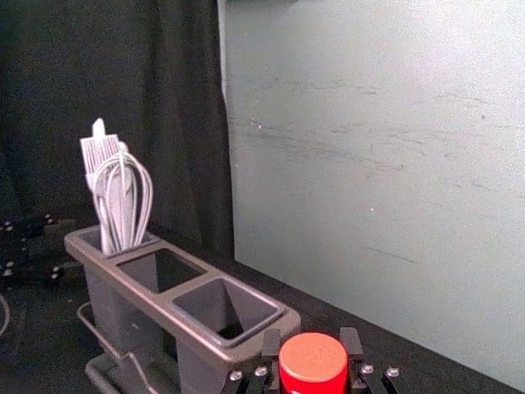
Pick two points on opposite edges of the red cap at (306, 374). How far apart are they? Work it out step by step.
Actual size ~ 2.5 cm
Opposite edges: (279, 374), (348, 374)
Apparent size = 348 - 279 = 69 px
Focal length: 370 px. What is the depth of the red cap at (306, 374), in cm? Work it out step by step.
Distance = focal length * actual size / apparent size = 370 * 2.5 / 69 = 13.4 cm
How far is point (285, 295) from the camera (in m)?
0.551
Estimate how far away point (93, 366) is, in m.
0.375
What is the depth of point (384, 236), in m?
0.769
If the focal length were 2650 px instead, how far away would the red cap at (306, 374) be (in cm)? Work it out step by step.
Distance = focal length * actual size / apparent size = 2650 * 2.5 / 69 = 96.0 cm
